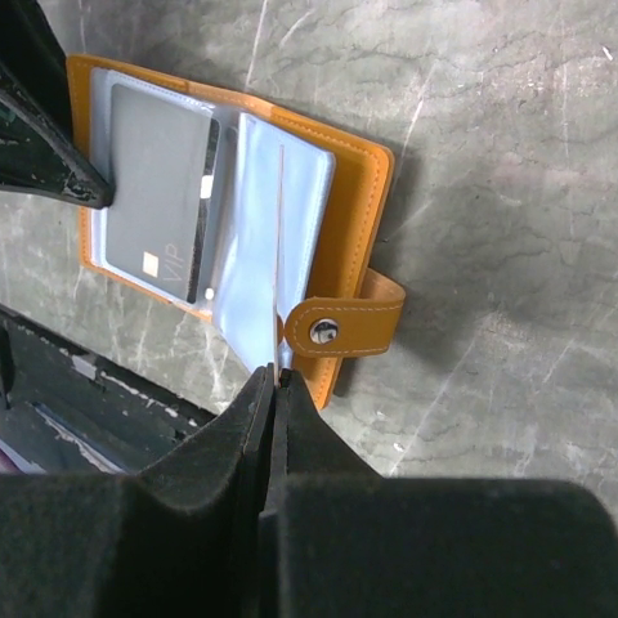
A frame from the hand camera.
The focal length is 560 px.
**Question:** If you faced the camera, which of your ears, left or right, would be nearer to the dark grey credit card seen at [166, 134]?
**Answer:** right

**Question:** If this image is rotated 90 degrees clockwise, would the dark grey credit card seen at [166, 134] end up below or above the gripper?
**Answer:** above

